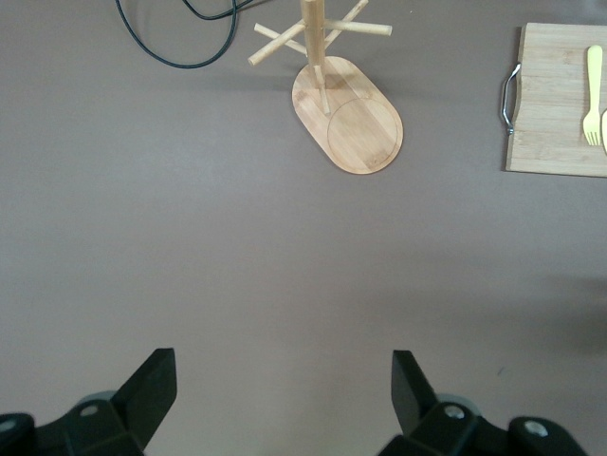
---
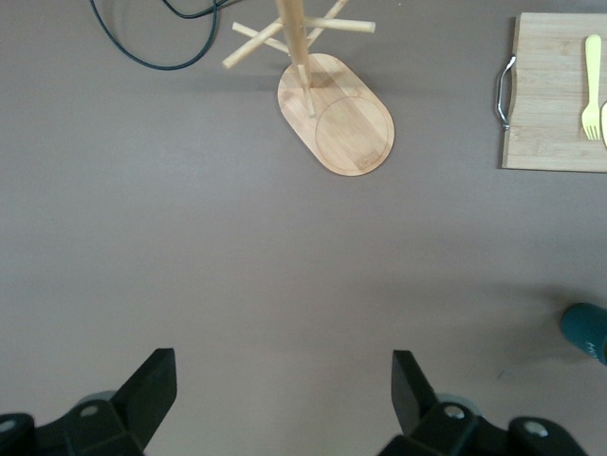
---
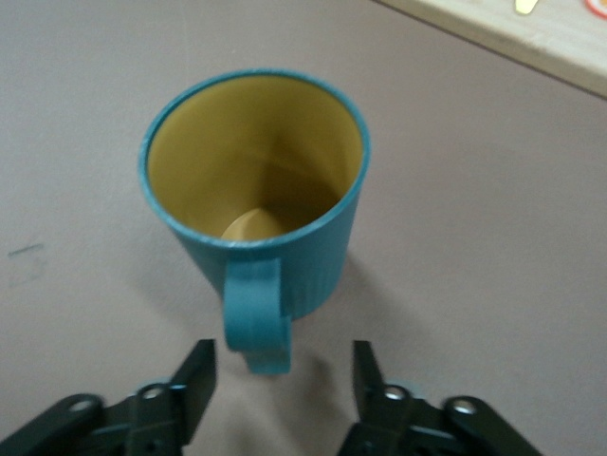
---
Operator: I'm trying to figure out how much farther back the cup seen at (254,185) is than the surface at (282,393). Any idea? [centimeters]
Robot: 3.1 cm
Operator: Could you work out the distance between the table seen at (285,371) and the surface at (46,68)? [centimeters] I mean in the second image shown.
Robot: 67.2 cm
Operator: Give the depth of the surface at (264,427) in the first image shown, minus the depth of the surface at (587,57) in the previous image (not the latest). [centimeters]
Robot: 12.5 cm
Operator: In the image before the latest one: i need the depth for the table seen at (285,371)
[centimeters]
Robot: 66.2 cm
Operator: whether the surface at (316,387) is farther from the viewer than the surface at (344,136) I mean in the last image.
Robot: yes
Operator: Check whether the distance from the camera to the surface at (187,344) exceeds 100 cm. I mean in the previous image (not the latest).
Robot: no
